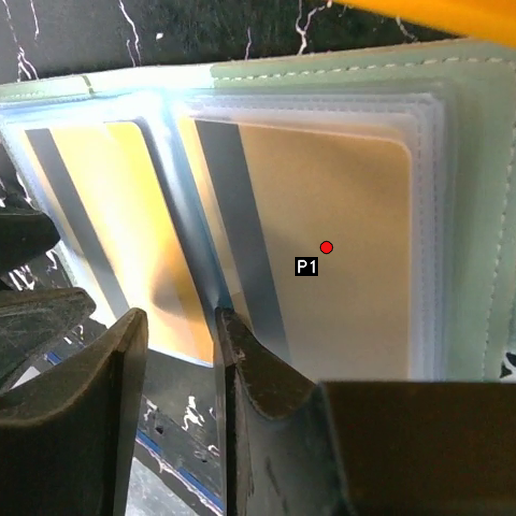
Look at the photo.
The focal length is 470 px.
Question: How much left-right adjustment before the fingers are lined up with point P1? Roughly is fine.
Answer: 35 millimeters right

